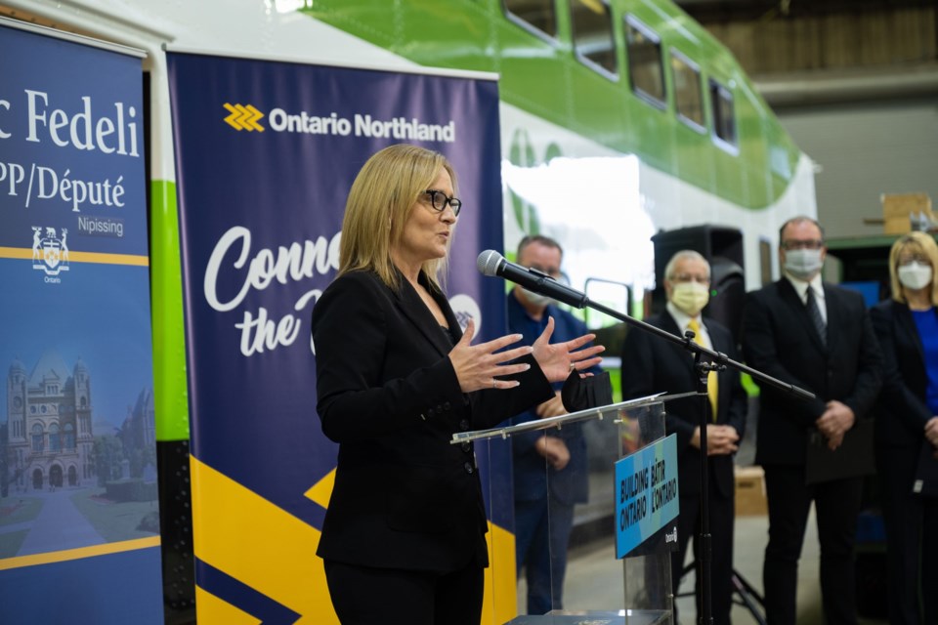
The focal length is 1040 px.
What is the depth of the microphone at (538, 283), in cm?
232.6
